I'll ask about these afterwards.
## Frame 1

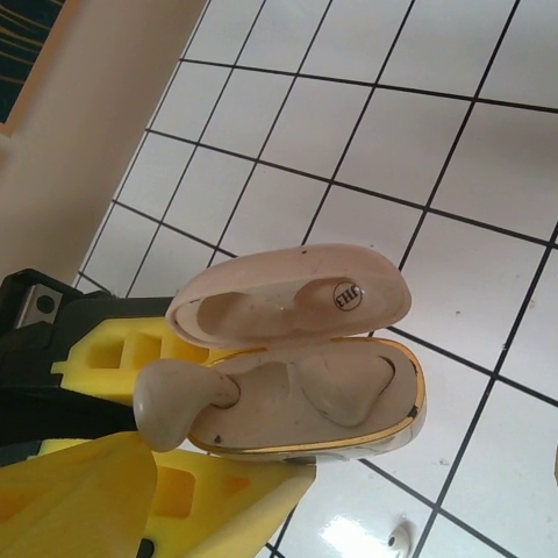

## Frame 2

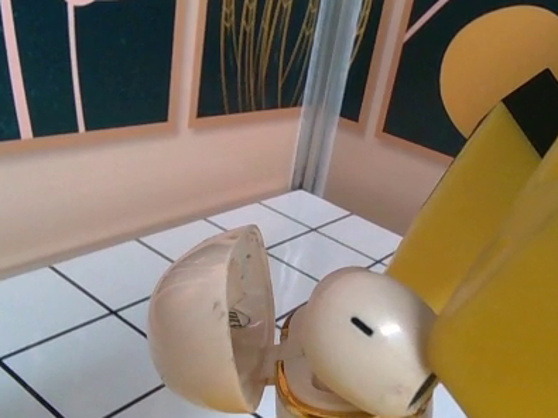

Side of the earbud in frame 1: left.
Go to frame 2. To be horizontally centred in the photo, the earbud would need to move left.
